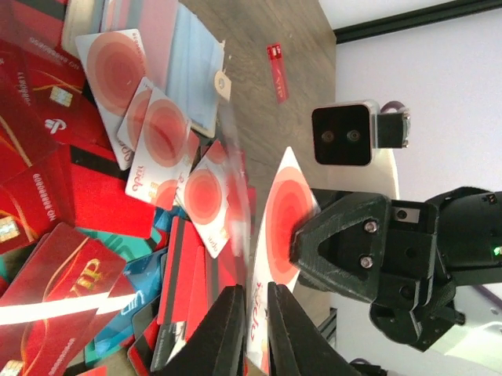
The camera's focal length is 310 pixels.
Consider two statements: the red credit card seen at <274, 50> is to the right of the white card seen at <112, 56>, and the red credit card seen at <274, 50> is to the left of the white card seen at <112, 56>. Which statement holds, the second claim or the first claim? the first claim
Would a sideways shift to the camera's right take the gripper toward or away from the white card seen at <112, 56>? away from
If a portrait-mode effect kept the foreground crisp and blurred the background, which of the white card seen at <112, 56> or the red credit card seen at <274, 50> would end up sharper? the white card
